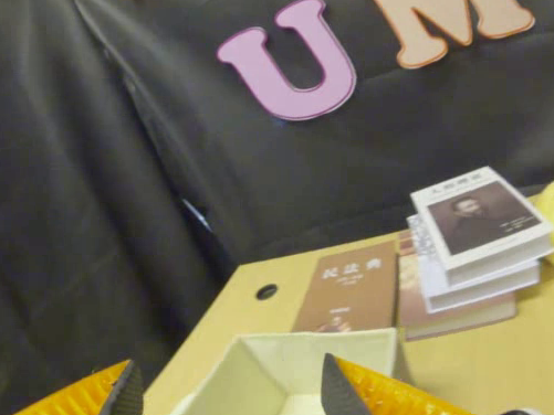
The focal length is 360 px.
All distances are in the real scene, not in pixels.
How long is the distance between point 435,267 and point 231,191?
2.301ft

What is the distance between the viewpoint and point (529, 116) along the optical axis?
654 millimetres

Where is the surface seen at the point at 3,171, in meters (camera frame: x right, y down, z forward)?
(-0.631, -0.107, 0.670)

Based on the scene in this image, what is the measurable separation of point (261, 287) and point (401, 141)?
1.676 feet

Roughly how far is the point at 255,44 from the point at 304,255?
613 millimetres

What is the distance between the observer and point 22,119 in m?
0.738

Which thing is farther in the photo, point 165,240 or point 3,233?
point 165,240

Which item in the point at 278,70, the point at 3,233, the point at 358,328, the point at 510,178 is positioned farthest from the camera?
the point at 278,70

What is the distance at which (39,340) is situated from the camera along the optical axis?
2.038ft

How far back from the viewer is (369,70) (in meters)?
0.768

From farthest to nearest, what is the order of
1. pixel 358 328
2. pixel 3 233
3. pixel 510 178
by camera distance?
1. pixel 510 178
2. pixel 3 233
3. pixel 358 328

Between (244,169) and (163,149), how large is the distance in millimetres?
263

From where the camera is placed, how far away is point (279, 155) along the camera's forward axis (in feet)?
3.191

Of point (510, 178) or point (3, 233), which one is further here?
point (510, 178)

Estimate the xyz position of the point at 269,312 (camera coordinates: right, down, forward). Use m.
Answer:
(-0.012, 0.236, 0.682)

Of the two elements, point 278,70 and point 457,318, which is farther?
point 278,70

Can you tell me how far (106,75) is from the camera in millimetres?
944

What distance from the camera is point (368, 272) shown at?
2.032 ft

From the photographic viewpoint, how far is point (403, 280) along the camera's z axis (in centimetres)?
55.1

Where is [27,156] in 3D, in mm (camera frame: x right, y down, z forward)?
(-606, -156, 731)

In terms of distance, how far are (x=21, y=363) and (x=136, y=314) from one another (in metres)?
0.347

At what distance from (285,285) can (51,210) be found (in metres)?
0.590

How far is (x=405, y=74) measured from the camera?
74.0 cm
